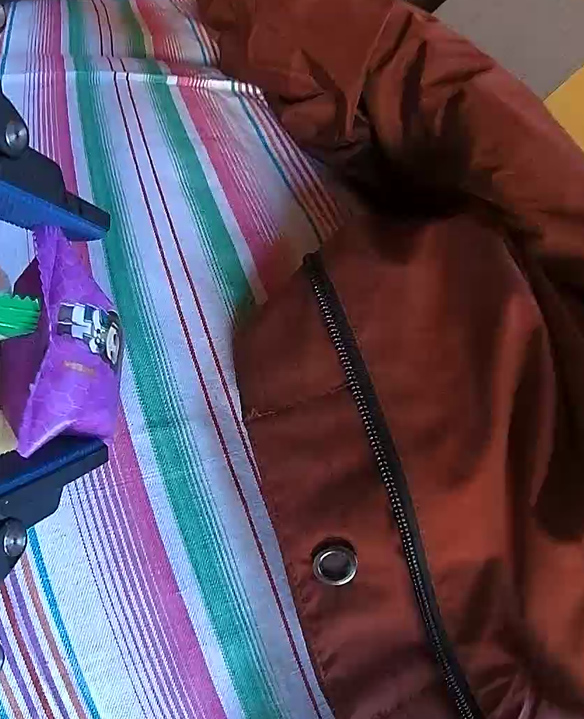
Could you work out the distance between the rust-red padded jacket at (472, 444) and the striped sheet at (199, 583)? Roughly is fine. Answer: 97 millimeters
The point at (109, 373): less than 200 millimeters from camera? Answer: Yes
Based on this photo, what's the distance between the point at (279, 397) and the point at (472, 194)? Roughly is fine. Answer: 122 millimeters
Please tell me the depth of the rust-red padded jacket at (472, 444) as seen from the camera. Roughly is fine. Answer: 129 millimeters
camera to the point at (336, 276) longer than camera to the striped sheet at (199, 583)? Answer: Yes
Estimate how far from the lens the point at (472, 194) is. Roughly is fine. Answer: 169 millimeters
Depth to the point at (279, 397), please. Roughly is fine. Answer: 145 millimeters
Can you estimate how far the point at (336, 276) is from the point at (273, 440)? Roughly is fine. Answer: 62 millimeters
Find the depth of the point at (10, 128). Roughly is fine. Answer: 61 millimeters
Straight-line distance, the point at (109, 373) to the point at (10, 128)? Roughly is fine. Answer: 63 millimeters
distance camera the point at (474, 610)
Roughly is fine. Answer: 123 millimeters
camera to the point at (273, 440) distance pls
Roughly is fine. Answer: 141 millimeters
